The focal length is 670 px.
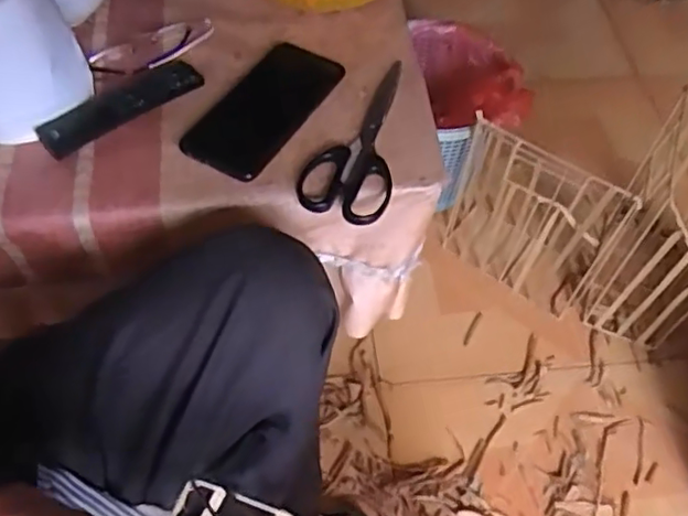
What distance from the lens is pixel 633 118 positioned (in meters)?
1.329

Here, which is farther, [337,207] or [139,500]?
[337,207]

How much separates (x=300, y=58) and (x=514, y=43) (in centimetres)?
93.6

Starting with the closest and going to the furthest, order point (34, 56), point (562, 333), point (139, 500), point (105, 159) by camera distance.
point (139, 500) < point (34, 56) < point (105, 159) < point (562, 333)

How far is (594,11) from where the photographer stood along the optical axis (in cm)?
139.8

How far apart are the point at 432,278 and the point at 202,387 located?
24.36 inches

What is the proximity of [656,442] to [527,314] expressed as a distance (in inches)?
9.40

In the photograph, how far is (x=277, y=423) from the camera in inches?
19.32

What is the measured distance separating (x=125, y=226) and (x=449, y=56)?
649mm

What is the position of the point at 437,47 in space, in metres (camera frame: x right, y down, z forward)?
(0.142, -0.319, 1.012)

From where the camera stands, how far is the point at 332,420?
88.3 cm

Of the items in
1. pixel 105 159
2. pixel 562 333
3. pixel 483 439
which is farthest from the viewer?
pixel 562 333

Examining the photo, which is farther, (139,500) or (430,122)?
(430,122)

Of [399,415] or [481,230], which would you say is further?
[481,230]

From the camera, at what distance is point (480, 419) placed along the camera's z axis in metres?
0.894

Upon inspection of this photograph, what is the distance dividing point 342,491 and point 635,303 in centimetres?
47.3

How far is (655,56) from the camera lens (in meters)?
1.392

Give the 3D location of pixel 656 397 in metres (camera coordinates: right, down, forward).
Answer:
(0.437, 0.195, 0.929)

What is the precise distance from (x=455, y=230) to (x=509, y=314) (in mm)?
157

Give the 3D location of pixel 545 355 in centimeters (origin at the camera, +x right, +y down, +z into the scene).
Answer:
(28.8, 14.0, 95.2)

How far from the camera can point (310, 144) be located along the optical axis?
58.2cm

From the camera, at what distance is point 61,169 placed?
0.546 m

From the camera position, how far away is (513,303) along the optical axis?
99.2 cm
